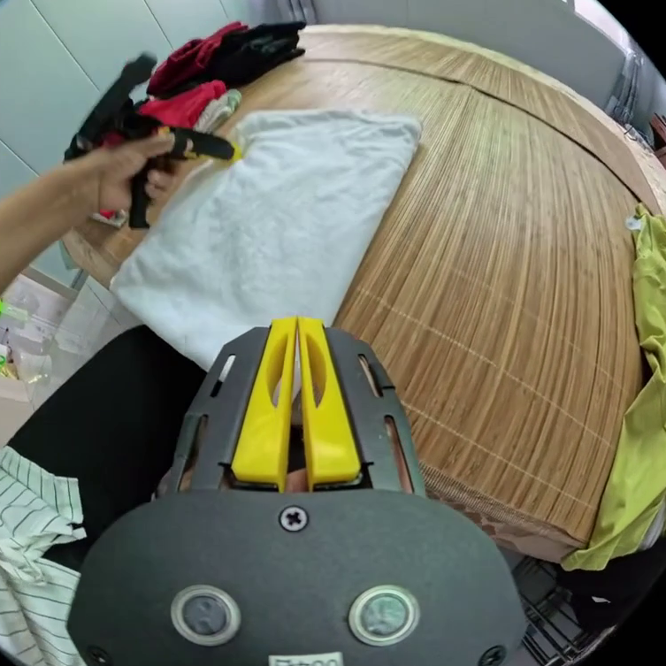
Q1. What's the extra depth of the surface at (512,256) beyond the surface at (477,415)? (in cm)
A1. approximately 5.3 centimeters

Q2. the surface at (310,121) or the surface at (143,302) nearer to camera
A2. the surface at (143,302)

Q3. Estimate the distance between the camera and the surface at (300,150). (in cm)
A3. approximately 34.0 centimeters

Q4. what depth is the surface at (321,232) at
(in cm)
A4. approximately 28.4 centimeters

